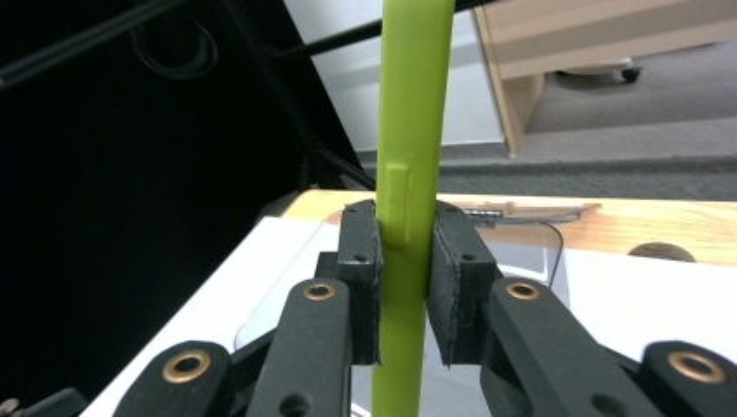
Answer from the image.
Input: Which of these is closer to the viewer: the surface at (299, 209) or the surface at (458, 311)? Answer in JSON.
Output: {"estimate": "surface at (458, 311)"}
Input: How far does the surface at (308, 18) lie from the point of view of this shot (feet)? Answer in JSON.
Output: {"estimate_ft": 4.6}
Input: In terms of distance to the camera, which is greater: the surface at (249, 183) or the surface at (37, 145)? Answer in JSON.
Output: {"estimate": "surface at (249, 183)"}
